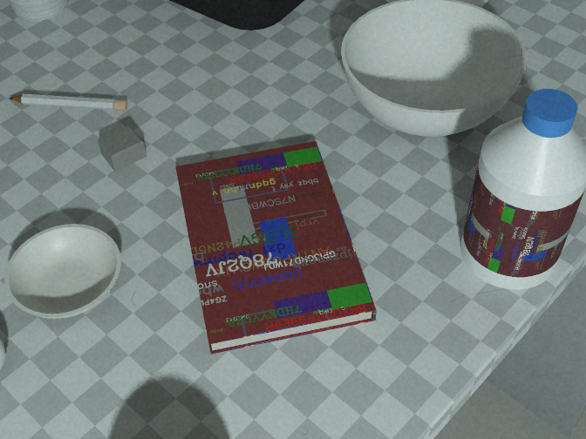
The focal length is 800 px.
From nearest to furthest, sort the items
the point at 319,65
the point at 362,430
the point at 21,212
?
the point at 362,430 → the point at 21,212 → the point at 319,65

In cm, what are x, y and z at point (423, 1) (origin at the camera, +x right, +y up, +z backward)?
(11.4, 19.1, -70.9)

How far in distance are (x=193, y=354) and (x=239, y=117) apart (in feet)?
0.785

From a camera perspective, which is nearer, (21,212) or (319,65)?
(21,212)

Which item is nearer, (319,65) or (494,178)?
(494,178)

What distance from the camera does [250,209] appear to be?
617 millimetres

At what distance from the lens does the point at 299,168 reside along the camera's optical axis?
64.3cm

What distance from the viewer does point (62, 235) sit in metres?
0.600

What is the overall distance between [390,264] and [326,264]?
50mm

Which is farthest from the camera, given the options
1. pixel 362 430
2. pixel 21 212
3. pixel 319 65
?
pixel 319 65

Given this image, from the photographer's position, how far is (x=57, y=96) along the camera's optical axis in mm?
714

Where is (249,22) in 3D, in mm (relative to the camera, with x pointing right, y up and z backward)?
(-42, 191, -776)

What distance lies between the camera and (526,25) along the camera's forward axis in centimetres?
77.6

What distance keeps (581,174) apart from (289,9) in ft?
1.269

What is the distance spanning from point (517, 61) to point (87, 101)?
0.370 meters

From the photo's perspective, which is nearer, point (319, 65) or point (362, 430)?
point (362, 430)

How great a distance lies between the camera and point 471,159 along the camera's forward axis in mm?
664

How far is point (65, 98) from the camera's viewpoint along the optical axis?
71.2 cm

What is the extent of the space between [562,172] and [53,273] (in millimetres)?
362

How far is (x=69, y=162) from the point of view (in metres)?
0.673

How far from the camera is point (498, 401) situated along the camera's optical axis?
140.2 centimetres

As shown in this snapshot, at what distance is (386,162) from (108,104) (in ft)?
0.822

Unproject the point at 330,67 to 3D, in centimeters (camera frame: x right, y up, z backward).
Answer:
(3.4, 14.1, -74.4)
